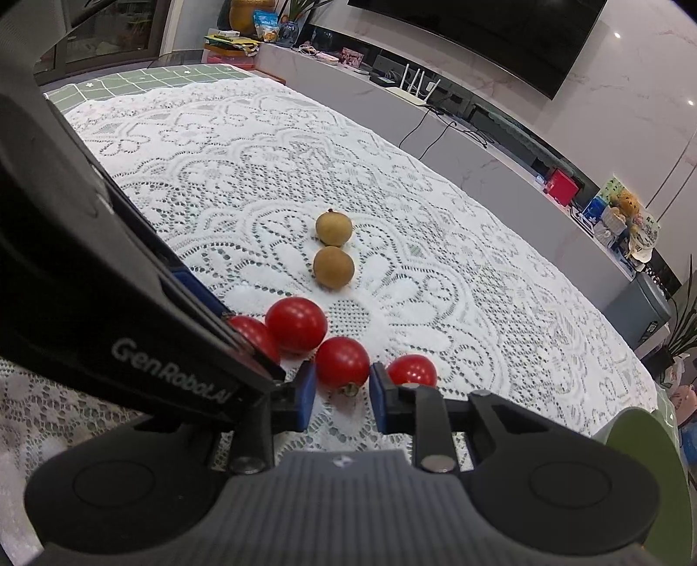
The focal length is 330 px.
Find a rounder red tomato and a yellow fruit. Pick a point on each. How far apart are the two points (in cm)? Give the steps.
Rounder red tomato: pixel (296, 321), depth ≈ 16.1 cm
Yellow fruit: pixel (332, 266), depth ≈ 20.6 cm
Difference across the image ≈ 3.5 cm
Depth difference = 20.6 - 16.1 = 4.5 cm
Distance = √(difference across the image² + depth difference²) = √(3.5² + 4.5²) = 5.7 cm
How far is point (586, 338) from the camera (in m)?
0.314
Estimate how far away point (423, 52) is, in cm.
132.8
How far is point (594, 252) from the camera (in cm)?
111.9
